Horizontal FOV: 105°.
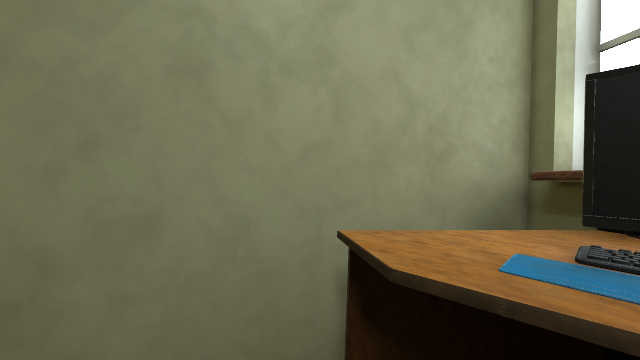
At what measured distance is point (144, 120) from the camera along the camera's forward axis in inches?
31.50

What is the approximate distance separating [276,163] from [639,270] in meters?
0.85

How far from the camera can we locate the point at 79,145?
763mm

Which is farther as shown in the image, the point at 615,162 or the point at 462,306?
the point at 462,306

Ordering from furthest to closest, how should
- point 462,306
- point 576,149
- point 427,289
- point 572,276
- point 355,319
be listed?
1. point 576,149
2. point 462,306
3. point 355,319
4. point 572,276
5. point 427,289

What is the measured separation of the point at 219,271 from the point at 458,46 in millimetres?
1294

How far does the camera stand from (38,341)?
74.0 centimetres

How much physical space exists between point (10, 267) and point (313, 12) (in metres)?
1.26

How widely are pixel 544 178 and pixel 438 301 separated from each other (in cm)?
66.0

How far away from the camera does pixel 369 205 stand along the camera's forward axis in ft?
3.14

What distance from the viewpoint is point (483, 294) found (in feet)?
0.99

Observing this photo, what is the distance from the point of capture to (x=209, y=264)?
0.84 m

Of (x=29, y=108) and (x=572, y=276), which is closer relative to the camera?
(x=572, y=276)

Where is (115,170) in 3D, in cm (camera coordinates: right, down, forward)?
(-65.0, -3.0, 78.3)

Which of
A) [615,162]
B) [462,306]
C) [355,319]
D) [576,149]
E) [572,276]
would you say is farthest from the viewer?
[576,149]

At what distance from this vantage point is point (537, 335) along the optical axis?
77.2 centimetres

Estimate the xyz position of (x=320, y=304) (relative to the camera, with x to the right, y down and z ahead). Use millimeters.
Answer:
(2, 463, 915)

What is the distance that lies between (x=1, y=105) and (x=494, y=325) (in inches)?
63.03

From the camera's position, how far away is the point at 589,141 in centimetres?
47.9

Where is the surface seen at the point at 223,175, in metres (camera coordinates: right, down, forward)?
(-0.332, -0.015, 0.848)

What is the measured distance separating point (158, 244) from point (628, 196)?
1156 millimetres

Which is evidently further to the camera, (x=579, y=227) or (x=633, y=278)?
(x=579, y=227)

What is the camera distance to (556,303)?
28.0 centimetres
